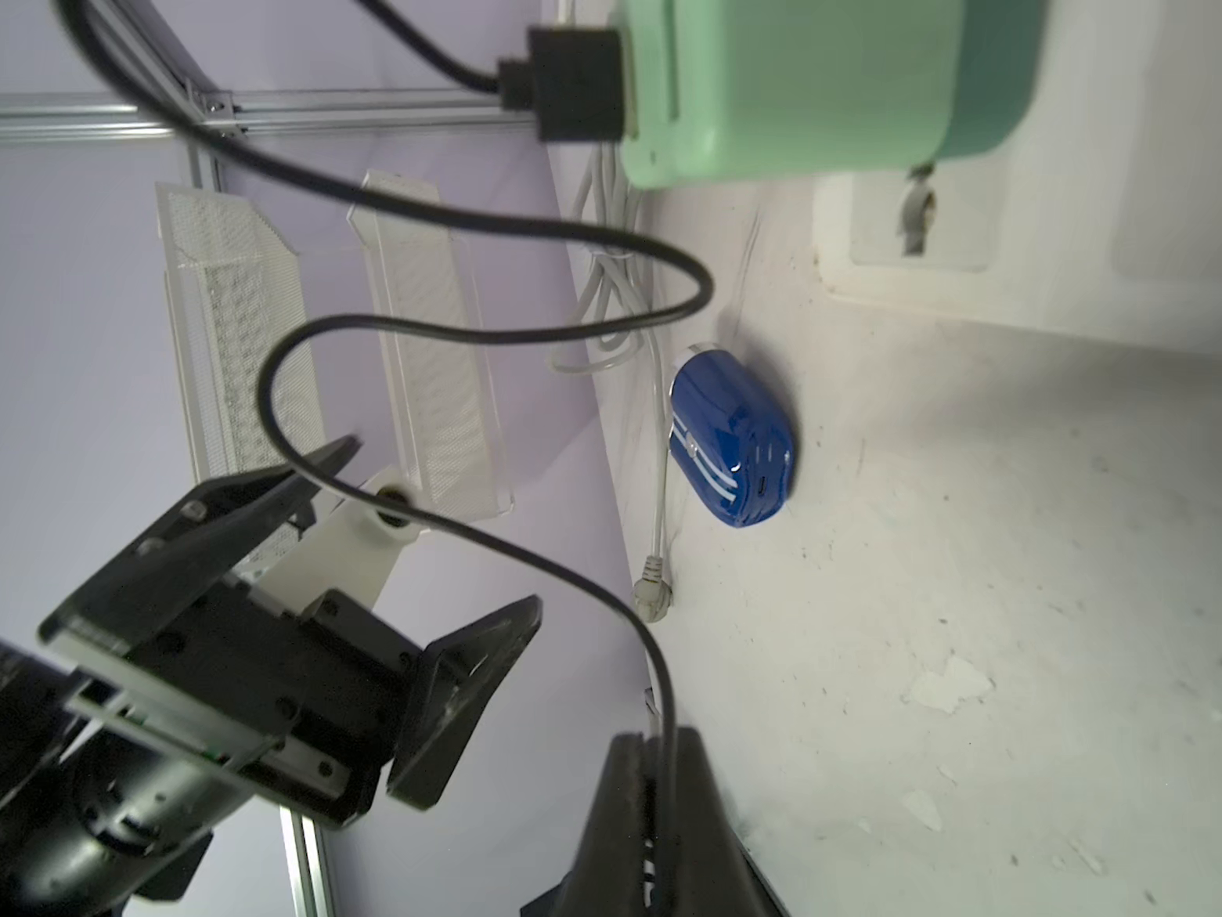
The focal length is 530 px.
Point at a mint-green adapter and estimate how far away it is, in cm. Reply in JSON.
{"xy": [762, 86], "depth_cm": 6.1}
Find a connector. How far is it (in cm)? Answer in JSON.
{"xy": [653, 592], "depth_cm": 42.6}
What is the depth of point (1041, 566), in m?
0.113
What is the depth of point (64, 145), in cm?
57.6
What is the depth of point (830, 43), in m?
0.061
